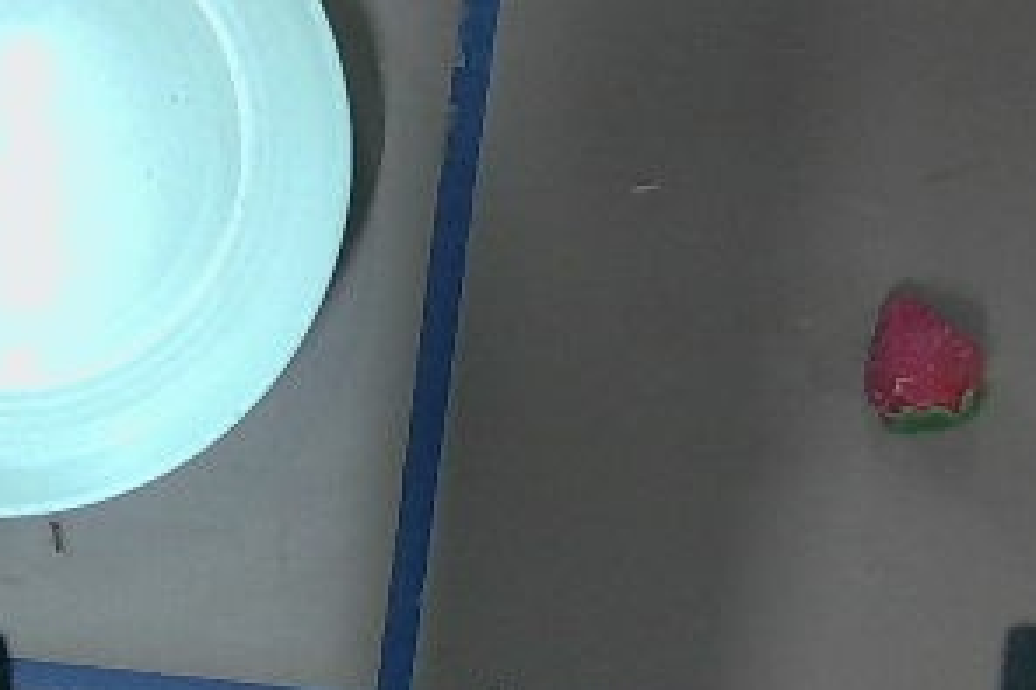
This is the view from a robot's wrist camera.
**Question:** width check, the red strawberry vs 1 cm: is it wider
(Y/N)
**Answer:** Y.

